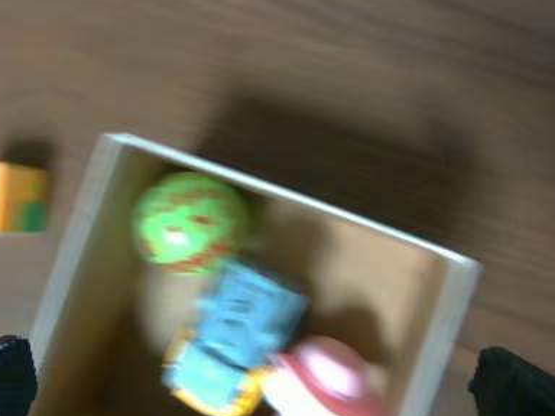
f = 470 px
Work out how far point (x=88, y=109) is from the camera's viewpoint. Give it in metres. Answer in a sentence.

Point (x=88, y=109) sits 0.352 m from the camera.

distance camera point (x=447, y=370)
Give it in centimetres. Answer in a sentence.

In camera coordinates, point (x=447, y=370) has a depth of 30.4 cm.

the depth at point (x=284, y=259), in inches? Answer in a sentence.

Measured from the camera, point (x=284, y=259) is 12.7 in away.

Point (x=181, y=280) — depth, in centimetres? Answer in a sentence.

The estimated depth of point (x=181, y=280) from the camera is 33.1 cm.

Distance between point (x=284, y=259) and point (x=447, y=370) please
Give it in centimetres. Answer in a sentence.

distance from point (x=284, y=259) to point (x=447, y=370) is roughly 12.6 cm

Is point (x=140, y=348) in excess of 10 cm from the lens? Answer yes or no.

Yes

